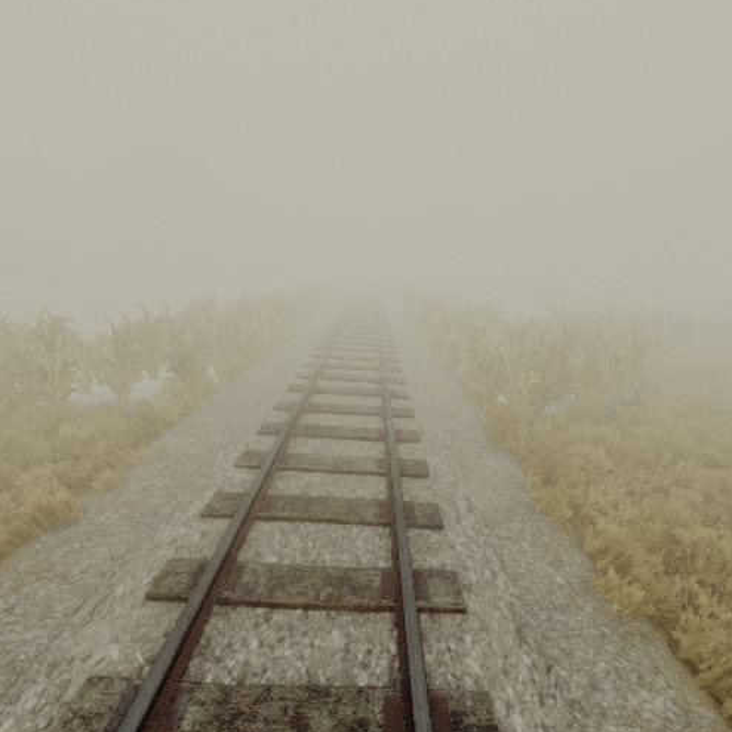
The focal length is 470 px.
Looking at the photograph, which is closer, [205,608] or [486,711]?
[486,711]

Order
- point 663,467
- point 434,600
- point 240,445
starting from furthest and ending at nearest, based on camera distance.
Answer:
point 663,467 → point 240,445 → point 434,600

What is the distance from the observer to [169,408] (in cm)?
846

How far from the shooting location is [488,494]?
5.98 metres

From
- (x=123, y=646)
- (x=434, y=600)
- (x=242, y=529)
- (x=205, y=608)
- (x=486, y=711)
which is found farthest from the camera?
(x=242, y=529)

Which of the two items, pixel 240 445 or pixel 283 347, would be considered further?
pixel 283 347

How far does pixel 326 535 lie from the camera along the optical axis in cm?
459

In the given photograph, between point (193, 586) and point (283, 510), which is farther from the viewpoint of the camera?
point (283, 510)

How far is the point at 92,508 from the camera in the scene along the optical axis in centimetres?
523

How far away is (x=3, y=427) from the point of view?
26.3 feet

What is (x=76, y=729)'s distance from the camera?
2.53 metres

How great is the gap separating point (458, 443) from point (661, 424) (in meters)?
5.34

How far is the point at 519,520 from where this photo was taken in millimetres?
5351

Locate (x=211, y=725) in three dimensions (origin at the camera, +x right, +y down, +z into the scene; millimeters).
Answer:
(-869, 2030, 2578)

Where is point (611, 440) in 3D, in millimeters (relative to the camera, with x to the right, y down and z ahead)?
(4583, 1414, 8631)

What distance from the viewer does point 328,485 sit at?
5.67 m

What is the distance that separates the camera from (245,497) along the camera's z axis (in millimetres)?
4815

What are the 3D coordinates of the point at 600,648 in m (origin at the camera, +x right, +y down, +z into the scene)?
(1.83, 2.20, 3.50)

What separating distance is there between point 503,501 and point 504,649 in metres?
2.63
